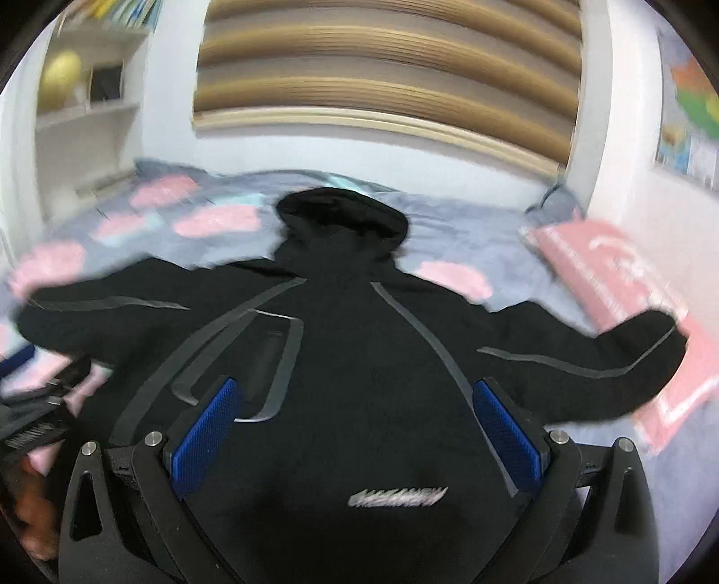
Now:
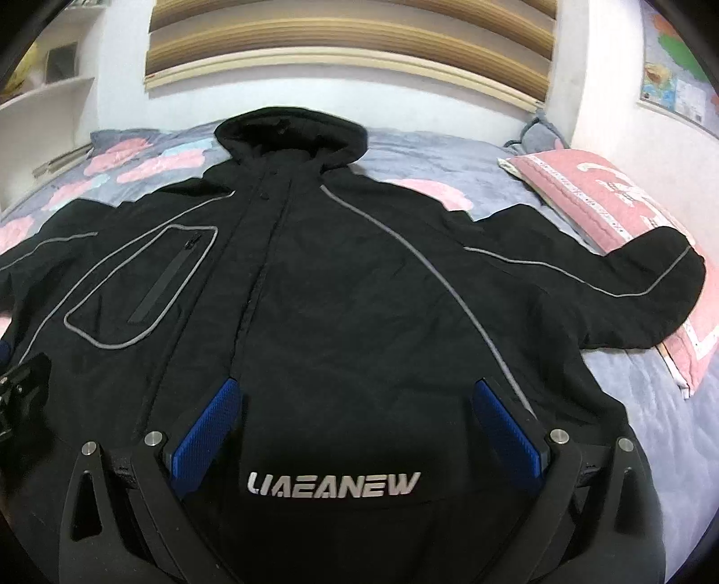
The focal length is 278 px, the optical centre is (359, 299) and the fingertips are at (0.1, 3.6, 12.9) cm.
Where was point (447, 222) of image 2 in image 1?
[467, 319]
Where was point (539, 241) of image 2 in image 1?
[537, 335]
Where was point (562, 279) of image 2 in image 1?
[550, 369]
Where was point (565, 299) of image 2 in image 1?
[548, 388]
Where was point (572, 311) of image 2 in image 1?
[554, 397]
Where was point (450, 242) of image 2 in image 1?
[467, 341]
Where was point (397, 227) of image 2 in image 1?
[431, 329]
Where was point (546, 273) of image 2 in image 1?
[537, 366]
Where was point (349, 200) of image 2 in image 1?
[394, 298]
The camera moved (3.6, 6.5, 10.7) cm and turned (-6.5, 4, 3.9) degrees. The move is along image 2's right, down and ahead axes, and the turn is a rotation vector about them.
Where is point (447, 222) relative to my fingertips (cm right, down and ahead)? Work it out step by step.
In image 1: (467, 319)
Lens distortion: too large to triangulate
Depth by eye: about 29.1 cm
Right of the camera: about 9.8 cm
Down from the camera: about -8.6 cm
Offset = (right, down, depth) - fingertips = (9.8, -8.6, 29.1) - (0.1, 3.6, 12.9) = (9.7, -12.2, 16.2) cm
Is that point where the fingertips would close? no
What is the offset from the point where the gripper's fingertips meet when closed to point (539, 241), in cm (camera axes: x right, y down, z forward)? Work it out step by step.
In image 1: (537, 335)
Lens distortion: too large to triangulate
Depth by eye: about 26.5 cm
Right of the camera: about 20.6 cm
Down from the camera: about -6.6 cm
Offset = (right, down, depth) - fingertips = (20.6, -6.6, 26.5) - (0.1, 3.6, 12.9) = (20.5, -10.2, 13.6) cm
Is that point where the fingertips would close? no
